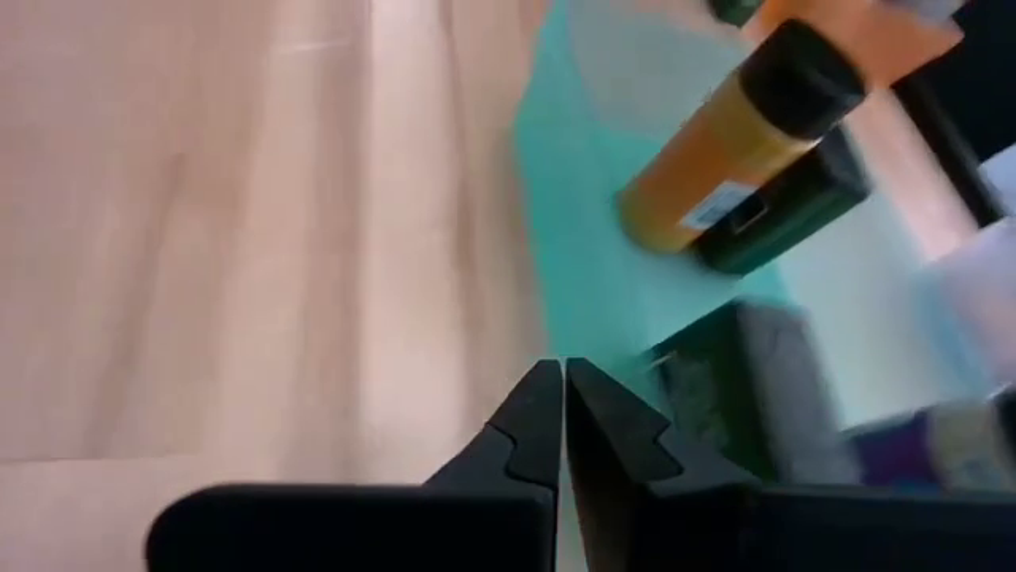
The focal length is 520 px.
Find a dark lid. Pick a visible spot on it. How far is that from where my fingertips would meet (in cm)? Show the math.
Where the fingertips would meet: at (561, 376), depth ~ 10.9 cm
Dark lid: at (802, 81), depth ~ 18.9 cm
Forward = object depth - fingertip depth = 18.9 - 10.9 = 8.0 cm
Right of the fingertips ~ 9.7 cm
Down from the fingertips ~ -9.5 cm
Distance = sqrt(forward**2 + right**2 + down**2) = sqrt(8.0**2 + 9.7**2 + (-9.5)**2) = 15.8 cm
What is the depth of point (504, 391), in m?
0.203
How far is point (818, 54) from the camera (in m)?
0.195
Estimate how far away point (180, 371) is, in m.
0.162
